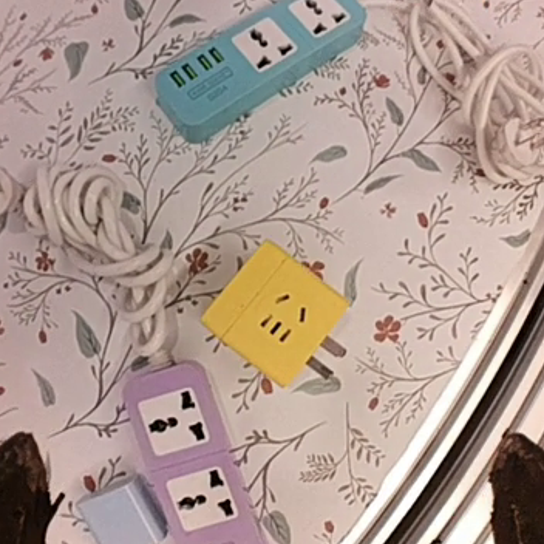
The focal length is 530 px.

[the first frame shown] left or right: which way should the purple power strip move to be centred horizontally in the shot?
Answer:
right
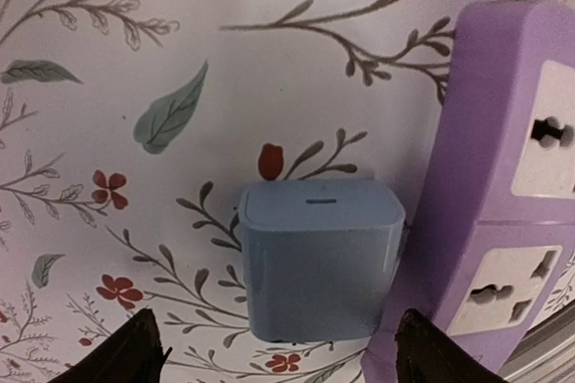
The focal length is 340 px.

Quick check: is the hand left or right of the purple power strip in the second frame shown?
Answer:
left
